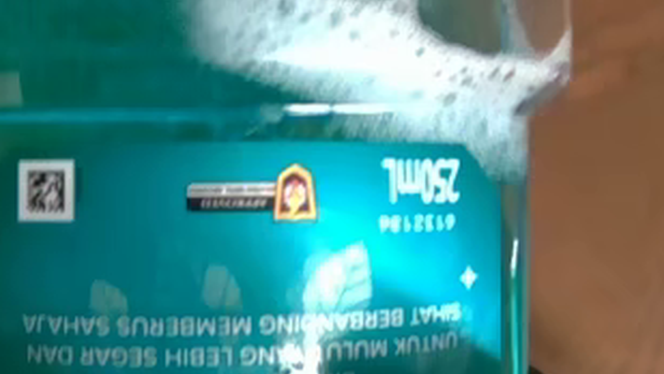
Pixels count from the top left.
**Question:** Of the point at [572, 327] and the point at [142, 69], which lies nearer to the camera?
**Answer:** The point at [142, 69].

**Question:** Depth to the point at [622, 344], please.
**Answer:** 44.0 cm.

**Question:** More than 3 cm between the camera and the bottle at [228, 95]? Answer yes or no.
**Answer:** Yes.

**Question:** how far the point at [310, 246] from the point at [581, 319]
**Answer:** 39.0 cm.

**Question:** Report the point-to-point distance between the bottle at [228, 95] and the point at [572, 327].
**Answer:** 38.7 cm.

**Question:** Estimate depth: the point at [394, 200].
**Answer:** 7.1 cm.

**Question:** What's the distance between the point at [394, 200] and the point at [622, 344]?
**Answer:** 41.3 cm.

